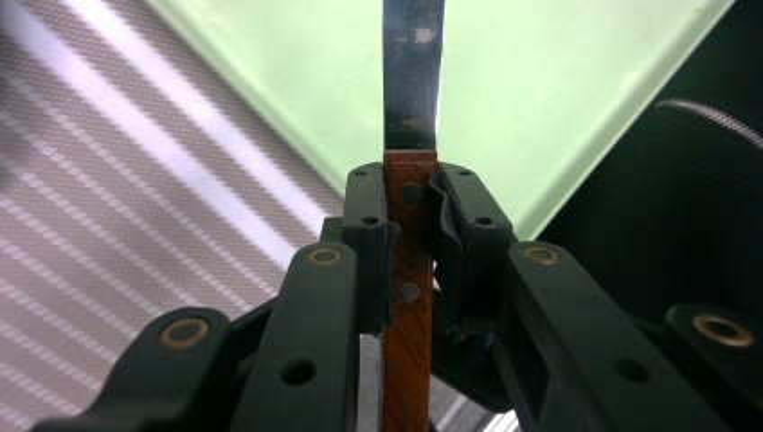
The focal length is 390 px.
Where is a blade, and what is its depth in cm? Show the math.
Location: (414, 17)
Edge pixels: (384, 74), (438, 74)
Apparent size = 438 - 384 = 54 px
Physical size ~ 1.4 cm
Distance = focal length * physical size / apparent size = 390 * 1.4 / 54 = 10.1 cm
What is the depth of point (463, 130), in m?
0.207
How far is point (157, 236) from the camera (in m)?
0.169
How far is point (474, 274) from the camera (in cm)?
8.0
